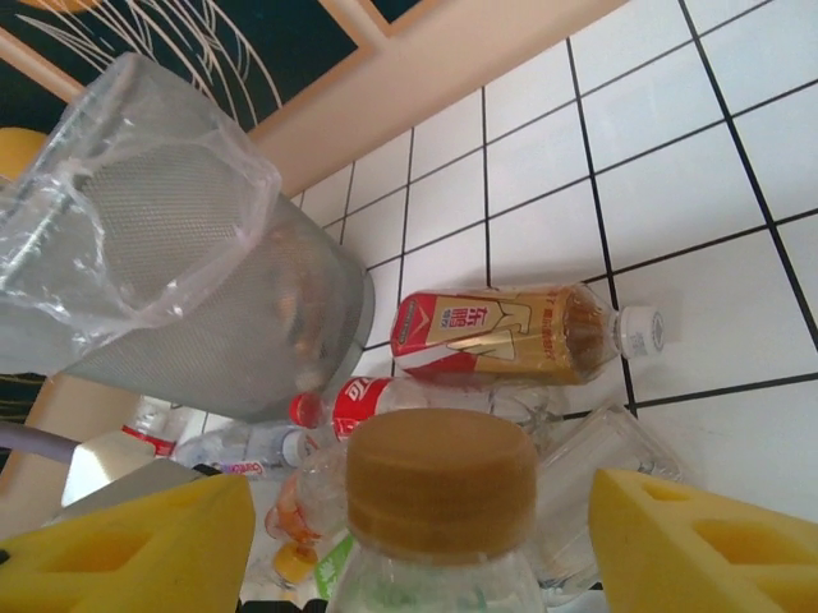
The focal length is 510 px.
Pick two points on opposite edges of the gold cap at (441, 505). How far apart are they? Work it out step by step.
Actual size ≈ 3.1 cm
Endpoints: (441, 409), (441, 565)
Size in pixels = 565 − 409 = 156 px
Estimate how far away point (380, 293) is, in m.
0.520
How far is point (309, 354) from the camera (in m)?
0.459
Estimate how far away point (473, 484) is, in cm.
8.3
